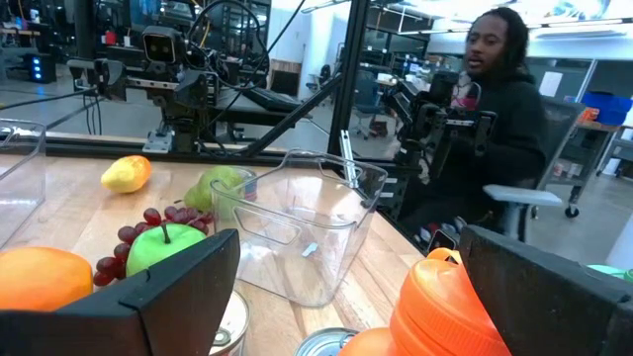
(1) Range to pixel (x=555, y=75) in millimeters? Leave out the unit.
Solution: 3903
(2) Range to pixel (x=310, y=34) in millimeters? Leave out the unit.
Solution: 4434
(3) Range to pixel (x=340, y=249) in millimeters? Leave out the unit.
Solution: 326
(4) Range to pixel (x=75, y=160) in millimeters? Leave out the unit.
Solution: 608
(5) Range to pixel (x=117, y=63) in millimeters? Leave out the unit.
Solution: 473
